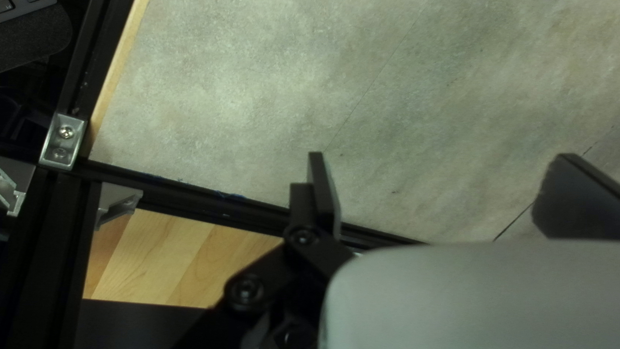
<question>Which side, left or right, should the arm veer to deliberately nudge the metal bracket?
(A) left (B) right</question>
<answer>(A) left</answer>
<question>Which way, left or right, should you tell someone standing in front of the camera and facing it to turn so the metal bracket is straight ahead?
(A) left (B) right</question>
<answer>(B) right</answer>
